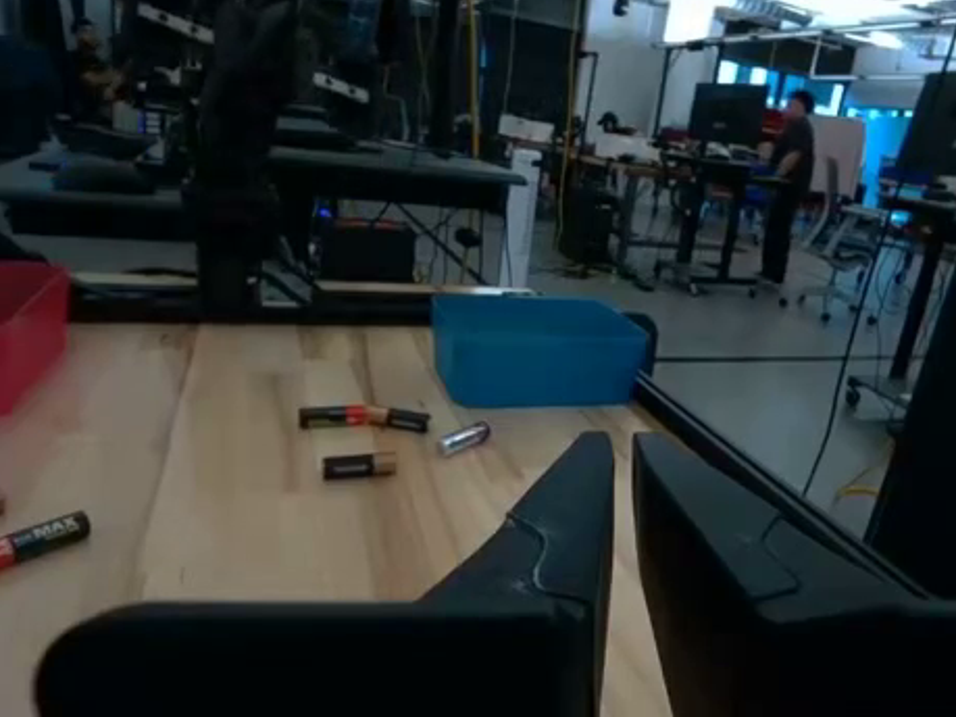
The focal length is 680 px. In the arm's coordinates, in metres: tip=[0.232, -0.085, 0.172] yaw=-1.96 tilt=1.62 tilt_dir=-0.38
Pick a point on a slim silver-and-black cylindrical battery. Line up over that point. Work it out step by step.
Slim silver-and-black cylindrical battery: at (473, 434)
Going straight down, the gripper lands: below the image
Offset right in the image ~ -0.049 m
Offset up in the image ~ 0.371 m
Image right, in the arm's axes = (cos(yaw), sin(yaw)) = (cos(-1.96), sin(-1.96)) = (-0.379, -0.925)
Image up, in the arm's axes = (-sin(yaw), cos(yaw)) = (0.925, -0.379)
Move = offset right * image right + offset up * image up = -0.049 * (-0.379, -0.925) + 0.371 * (0.925, -0.379) = (0.362, -0.095) m
Target = tip + move = (0.232, -0.085) + (0.362, -0.095) = (0.594, -0.180) m
Distance to move = sqrt(0.362**2 + (-0.095)**2) = 0.374 m
Lined up to begin with (within 0.02 m)? 0.374 >= 0.02, so no
